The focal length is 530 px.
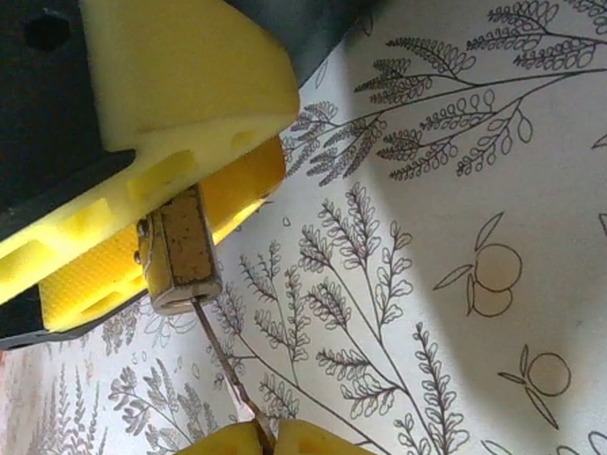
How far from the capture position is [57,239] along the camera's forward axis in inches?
2.86

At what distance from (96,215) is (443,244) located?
67mm

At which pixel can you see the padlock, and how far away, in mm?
(176,248), 85 mm

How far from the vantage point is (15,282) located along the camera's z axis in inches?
2.96

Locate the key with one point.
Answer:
(228, 373)

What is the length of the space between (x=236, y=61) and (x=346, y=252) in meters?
0.064

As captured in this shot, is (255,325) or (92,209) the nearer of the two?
(92,209)

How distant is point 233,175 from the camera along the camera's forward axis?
0.112 metres

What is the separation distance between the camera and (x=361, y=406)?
0.383ft

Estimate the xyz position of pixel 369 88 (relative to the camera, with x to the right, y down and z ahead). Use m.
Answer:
(0.016, -0.035, 0.138)

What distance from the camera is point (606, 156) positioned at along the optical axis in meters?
0.088

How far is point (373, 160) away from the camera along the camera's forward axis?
0.131 meters

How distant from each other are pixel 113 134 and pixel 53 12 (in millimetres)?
19

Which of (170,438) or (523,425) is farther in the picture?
(170,438)

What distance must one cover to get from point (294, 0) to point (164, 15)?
0.221ft

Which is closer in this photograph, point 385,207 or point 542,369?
point 542,369

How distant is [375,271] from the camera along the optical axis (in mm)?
122

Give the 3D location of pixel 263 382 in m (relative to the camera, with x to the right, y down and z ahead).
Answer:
(-0.011, 0.044, 0.146)

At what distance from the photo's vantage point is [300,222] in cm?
14.9
